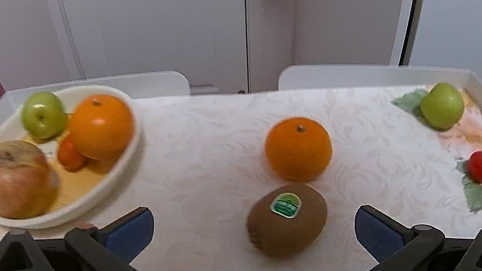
Perspective aside, which is smaller, the green apple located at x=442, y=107 or the red tomato located at x=481, y=166?
1: the red tomato
2: the green apple
Answer: 1
Based on the image, is the kiwi less than 10 centimeters across?
1: Yes
2: No
Answer: 1
Taking the red tomato located at x=481, y=166 as the fixed target, in which direction, right or left, must the kiwi travel within the frame?
1: left
2: right
Answer: 2
The white bowl located at x=11, y=130 stays put; if you carried the kiwi there, would you move it right or left across the image?
1: left
2: right
Answer: 1
